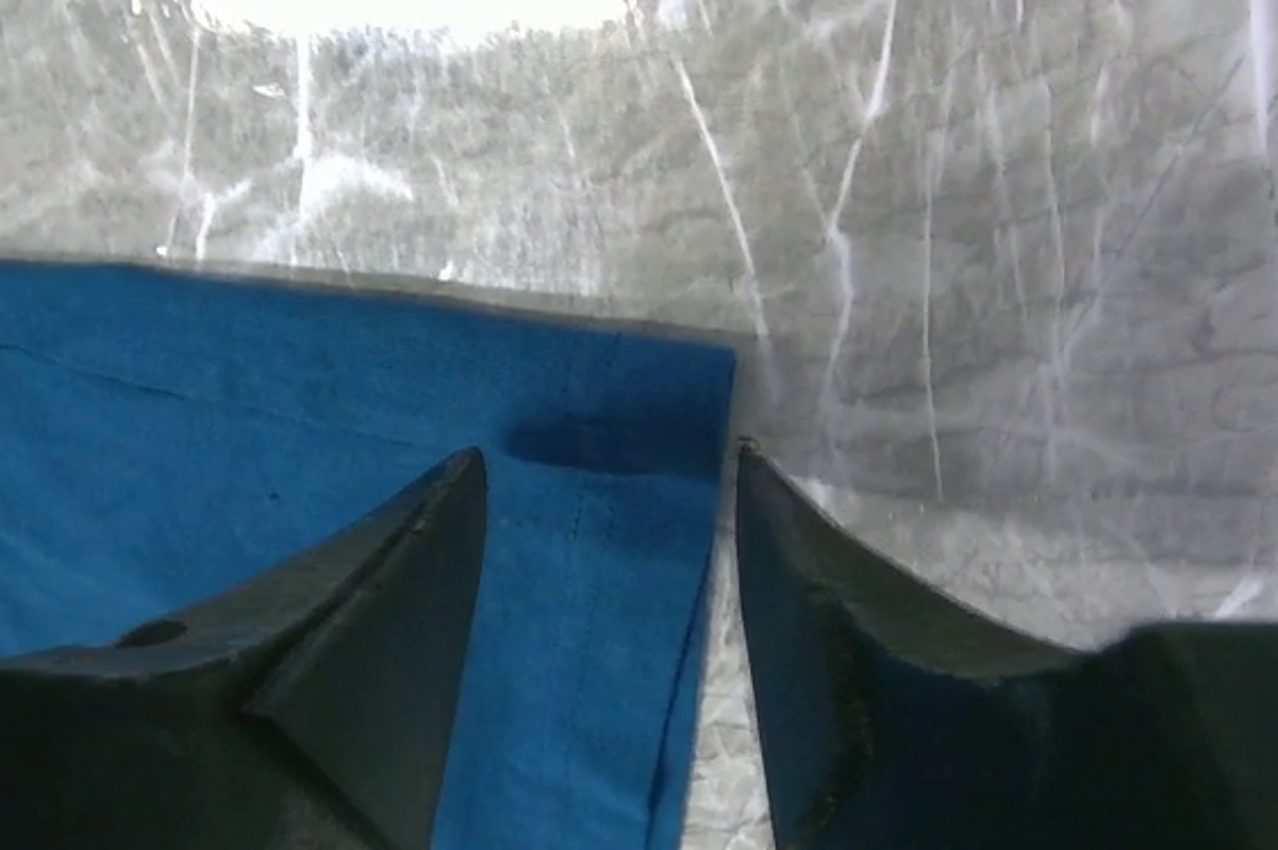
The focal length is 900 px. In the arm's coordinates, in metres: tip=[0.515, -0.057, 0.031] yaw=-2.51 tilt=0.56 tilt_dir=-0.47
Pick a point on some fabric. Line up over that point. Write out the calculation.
Fabric: pixel (128, 435)
Spot straight below the gripper: (628, 440)
Gap right in the image ≈ -0.114 m
Gap up in the image ≈ -0.015 m
Image right, in the arm's axes = (cos(yaw), sin(yaw)) = (cos(-2.51), sin(-2.51)) = (-0.807, -0.590)
Image up, in the arm's axes = (-sin(yaw), cos(yaw)) = (0.590, -0.807)
Move = gap right · image right + gap up · image up = -0.114 · (-0.807, -0.590) + (-0.015) · (0.590, -0.807) = (0.083, 0.079) m
Target = tip + move = (0.515, -0.057) + (0.083, 0.079) = (0.598, 0.022) m
Distance to move = √(0.083² + 0.079²) = 0.115 m
Lined up to begin with (within 0.02 m)? 0.115 ≥ 0.02, so no
